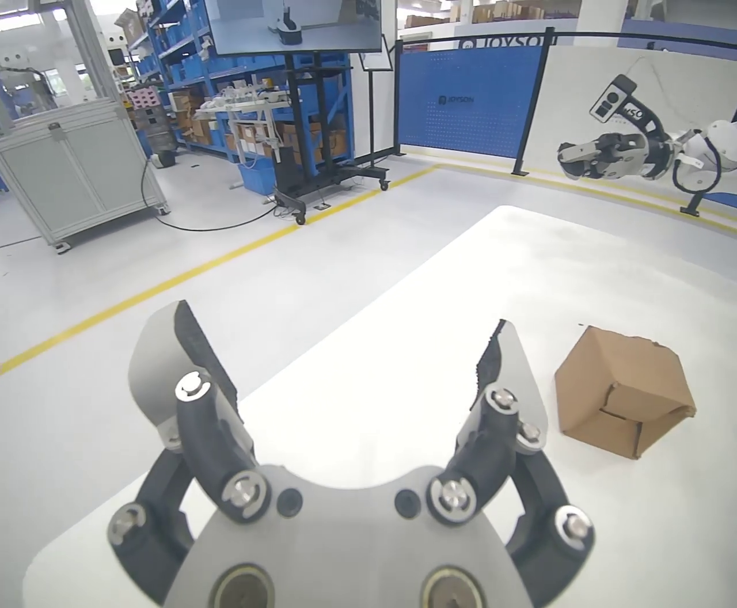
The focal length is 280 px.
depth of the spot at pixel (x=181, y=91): 405 cm.
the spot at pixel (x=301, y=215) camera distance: 206 cm.
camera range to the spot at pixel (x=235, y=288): 154 cm.
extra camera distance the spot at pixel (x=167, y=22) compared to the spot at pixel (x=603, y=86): 140 cm.
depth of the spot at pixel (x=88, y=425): 93 cm.
